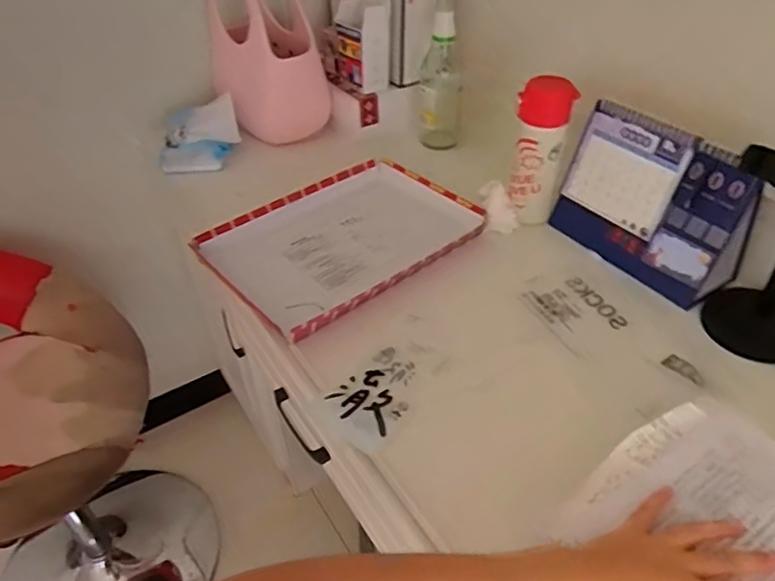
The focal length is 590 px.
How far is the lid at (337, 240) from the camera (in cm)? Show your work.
Endpoints: (190, 246), (484, 212)
True span ~ 40.9 cm
Span in the image = sqrt((484 - 190)**2 + (246 - 212)**2) = 296 px
Distance = focal length * true span / span in the image = 590 * 40.9 / 296 = 81.5 cm
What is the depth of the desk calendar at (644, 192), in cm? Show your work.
Endpoints: (568, 168), (746, 247)
True span ~ 24.2 cm
Span in the image = sqrt((746 - 568)**2 + (247 - 168)**2) = 195 px
Distance = focal length * true span / span in the image = 590 * 24.2 / 195 = 73.2 cm
